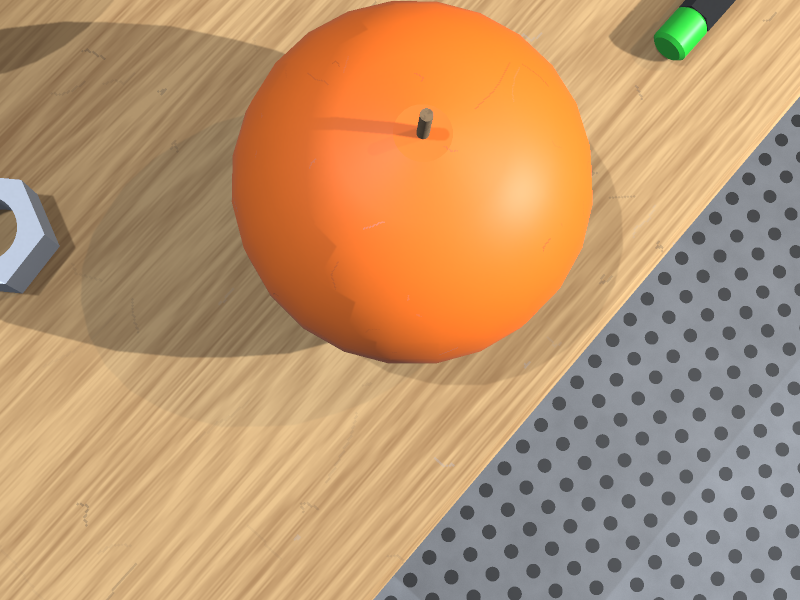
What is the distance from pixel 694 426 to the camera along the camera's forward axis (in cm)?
98.9

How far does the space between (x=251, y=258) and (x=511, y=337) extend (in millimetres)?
76

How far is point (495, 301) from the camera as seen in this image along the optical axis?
21.0 cm

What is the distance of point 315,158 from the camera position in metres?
0.202

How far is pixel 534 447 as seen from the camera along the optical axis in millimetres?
979

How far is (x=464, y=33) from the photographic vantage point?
20.9 centimetres

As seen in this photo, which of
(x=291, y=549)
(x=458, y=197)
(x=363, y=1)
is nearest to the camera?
(x=458, y=197)

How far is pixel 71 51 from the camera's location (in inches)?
10.80

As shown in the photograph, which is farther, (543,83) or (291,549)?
(291,549)

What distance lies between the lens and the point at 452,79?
20.2 cm

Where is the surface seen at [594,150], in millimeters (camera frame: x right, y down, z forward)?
(51, -39, 276)

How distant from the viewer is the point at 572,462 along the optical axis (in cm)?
97.9

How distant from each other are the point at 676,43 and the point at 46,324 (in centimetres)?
17.5

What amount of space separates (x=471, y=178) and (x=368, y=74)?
28 millimetres

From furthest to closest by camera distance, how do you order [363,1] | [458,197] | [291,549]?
[363,1] → [291,549] → [458,197]

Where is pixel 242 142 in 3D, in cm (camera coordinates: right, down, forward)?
(-3.3, -3.3, 21.8)

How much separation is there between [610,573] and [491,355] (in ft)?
2.478

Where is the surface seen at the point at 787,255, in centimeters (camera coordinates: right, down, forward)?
(37.5, -4.3, 102.1)

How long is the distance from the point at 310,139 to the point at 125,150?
8.7 cm

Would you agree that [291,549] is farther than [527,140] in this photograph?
Yes

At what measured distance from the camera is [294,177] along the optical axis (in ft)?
0.667

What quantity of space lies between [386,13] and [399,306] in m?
0.060

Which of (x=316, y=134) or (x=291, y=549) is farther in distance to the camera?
(x=291, y=549)
